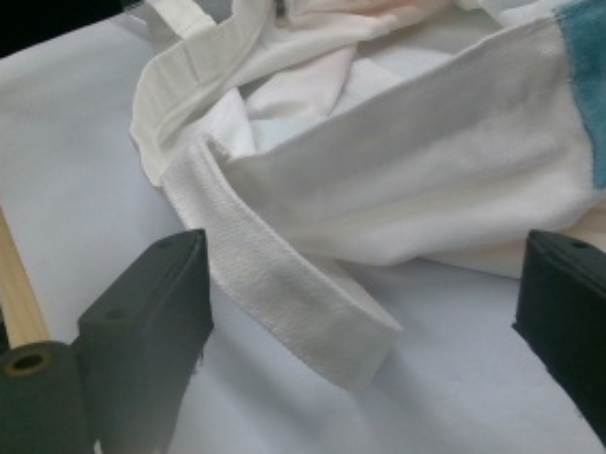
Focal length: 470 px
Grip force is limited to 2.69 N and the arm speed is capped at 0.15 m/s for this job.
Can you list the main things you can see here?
White and teal fabric, white surface, wooden strip, dark gripper fingers
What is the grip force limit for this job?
2.69 N
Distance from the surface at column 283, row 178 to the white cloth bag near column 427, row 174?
Roughly 4.9 centimeters.
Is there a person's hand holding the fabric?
No, there is no hand in view.
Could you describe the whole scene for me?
A rumpled piece of off-white fabric with strap-like bands lies on a white surface, with a patch of teal at the right edge. Two dark gripper fingers reach in from the lower left and the right. A strip of light wood shows along the left edge.
